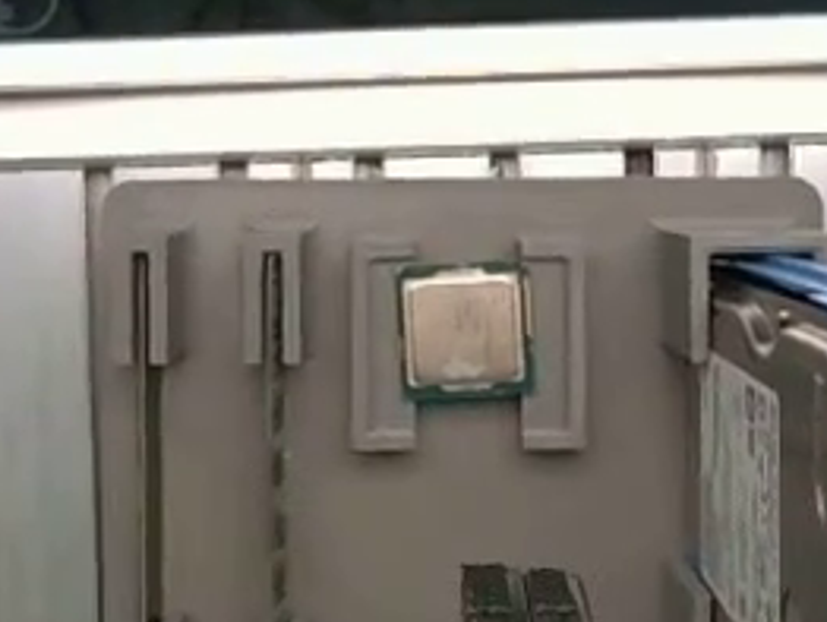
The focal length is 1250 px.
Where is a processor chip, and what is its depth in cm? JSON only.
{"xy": [465, 314], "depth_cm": 34.8}
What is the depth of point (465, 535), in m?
0.357
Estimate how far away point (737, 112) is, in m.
0.370
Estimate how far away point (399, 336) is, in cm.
35.1
